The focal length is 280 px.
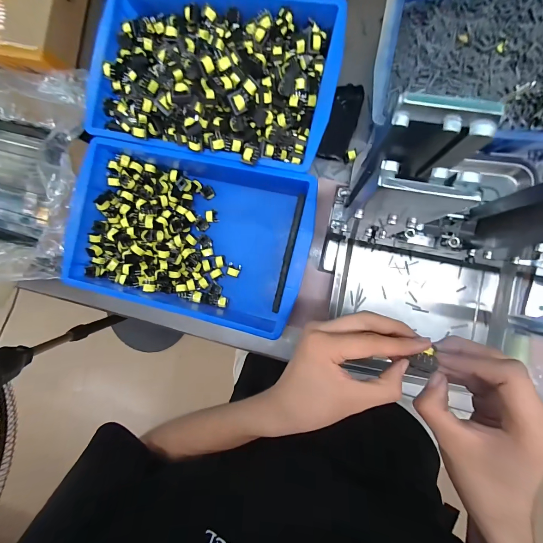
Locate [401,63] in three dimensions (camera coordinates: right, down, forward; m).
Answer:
(0.191, -0.308, 0.426)

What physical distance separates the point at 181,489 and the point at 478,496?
301 mm

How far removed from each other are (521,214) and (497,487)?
0.205 meters

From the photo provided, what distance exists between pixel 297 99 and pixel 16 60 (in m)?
0.496

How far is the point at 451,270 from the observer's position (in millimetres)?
445

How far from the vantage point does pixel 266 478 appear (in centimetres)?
37.1

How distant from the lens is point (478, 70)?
395mm

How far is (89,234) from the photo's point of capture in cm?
45.0

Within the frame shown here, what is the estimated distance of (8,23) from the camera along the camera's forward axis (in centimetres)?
46.4

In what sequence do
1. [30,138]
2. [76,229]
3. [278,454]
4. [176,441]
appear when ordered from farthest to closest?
[30,138] > [76,229] > [278,454] > [176,441]

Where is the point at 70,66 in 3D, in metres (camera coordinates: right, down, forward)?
(-0.365, -0.372, 0.498)

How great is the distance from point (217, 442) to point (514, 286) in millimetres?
453

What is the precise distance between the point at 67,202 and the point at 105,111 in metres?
0.158

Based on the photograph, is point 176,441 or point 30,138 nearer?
point 176,441

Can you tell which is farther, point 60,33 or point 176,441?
point 60,33

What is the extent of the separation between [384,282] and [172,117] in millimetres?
401

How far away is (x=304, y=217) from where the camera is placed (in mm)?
392

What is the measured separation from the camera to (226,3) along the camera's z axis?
0.407 m

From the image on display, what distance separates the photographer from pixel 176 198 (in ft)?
1.510

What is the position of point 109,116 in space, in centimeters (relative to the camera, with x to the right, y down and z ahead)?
(-26.0, -24.9, 44.2)

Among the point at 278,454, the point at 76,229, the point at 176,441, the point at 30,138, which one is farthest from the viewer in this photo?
the point at 30,138

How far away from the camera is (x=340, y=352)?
0.239 m
